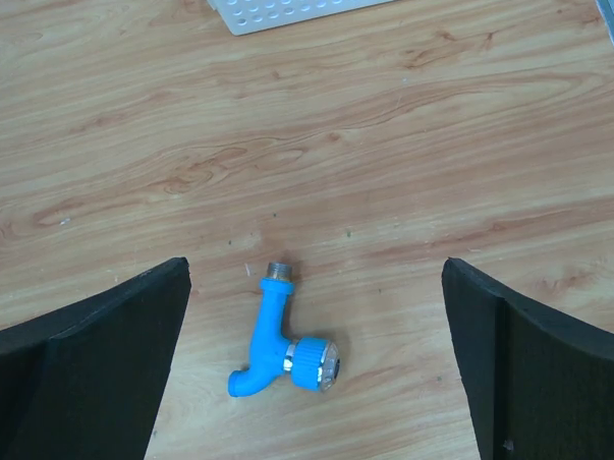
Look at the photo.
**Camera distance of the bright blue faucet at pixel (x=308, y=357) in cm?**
Around 32.1 cm

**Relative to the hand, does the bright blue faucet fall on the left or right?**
Left

